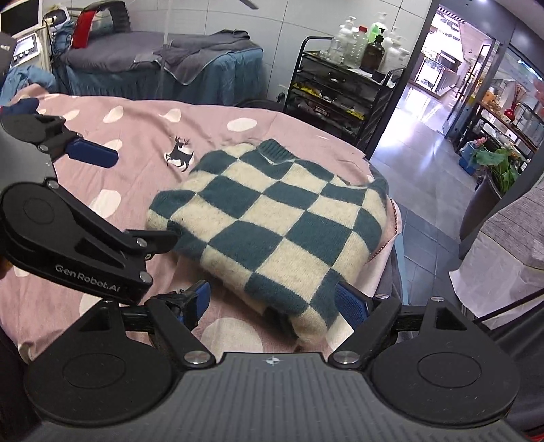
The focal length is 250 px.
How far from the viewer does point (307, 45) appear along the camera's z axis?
112.7 centimetres

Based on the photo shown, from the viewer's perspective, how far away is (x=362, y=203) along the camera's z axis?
0.879ft

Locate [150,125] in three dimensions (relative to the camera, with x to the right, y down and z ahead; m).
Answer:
(-0.298, -0.228, 0.532)

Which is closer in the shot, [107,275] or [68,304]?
[107,275]

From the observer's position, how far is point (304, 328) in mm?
180

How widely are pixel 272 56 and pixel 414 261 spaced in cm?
147.9

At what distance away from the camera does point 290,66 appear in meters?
1.29

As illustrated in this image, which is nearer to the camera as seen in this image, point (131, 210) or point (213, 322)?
point (213, 322)

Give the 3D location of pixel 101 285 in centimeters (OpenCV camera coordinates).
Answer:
(-7.4, 2.8, 8.9)

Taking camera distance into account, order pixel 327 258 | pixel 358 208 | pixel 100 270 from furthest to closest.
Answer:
pixel 358 208 > pixel 327 258 > pixel 100 270

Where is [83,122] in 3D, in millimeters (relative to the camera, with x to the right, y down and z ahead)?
(-549, -281, 539)

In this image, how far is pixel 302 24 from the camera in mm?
1080

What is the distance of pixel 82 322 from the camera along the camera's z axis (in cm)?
6.0

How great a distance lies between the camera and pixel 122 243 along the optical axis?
0.364 feet

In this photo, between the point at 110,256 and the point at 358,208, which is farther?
the point at 358,208

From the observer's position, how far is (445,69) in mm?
2950

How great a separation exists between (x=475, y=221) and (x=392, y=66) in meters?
1.40

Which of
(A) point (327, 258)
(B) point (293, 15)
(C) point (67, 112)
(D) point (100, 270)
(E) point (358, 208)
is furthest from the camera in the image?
(B) point (293, 15)

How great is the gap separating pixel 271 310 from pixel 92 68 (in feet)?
5.51

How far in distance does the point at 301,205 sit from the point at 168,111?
1.659 ft

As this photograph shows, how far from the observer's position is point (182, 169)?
0.43 meters

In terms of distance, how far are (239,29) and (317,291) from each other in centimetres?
165.4

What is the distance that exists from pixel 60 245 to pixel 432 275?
159.9 centimetres
